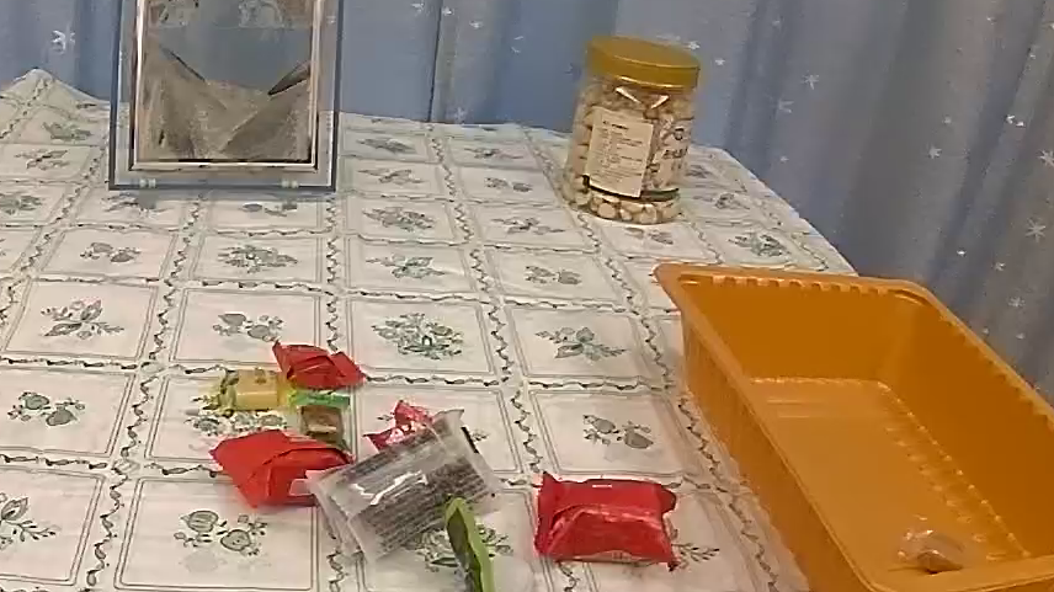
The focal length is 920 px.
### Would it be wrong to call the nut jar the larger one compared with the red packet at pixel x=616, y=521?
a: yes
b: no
b

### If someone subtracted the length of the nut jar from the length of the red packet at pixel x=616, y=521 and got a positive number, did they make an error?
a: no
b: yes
b

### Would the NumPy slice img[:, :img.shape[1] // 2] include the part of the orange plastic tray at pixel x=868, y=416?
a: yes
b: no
b

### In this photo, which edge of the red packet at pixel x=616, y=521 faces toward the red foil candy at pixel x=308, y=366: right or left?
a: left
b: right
a

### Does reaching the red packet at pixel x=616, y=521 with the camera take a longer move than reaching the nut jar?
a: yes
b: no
b

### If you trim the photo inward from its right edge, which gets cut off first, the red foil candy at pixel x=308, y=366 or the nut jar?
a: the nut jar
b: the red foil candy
a

